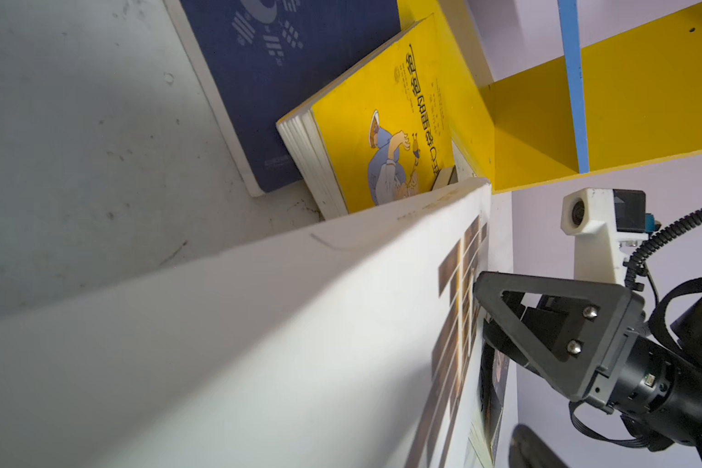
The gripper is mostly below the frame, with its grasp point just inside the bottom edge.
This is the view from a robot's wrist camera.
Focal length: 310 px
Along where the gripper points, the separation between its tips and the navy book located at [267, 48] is 126 millimeters.
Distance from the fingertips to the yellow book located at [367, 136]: 159 millimeters.
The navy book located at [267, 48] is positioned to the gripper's left.
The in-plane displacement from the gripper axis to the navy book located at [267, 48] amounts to 61 millimeters left and 111 millimeters up.
